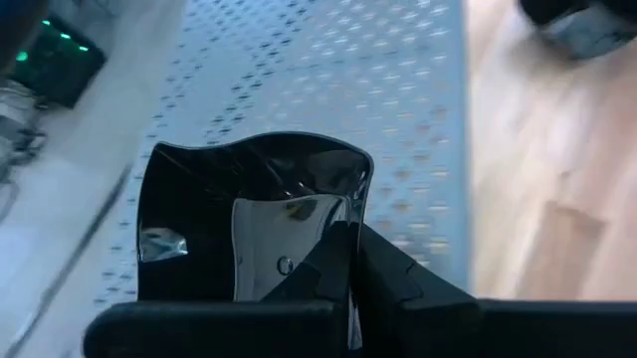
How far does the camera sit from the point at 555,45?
282 mm.
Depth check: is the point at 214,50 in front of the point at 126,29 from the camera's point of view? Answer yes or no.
Yes.
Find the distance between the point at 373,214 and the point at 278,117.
83 mm.
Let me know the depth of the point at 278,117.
189 mm.
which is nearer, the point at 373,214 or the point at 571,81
The point at 373,214.
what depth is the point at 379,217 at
146 mm.
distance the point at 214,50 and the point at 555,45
291 mm.
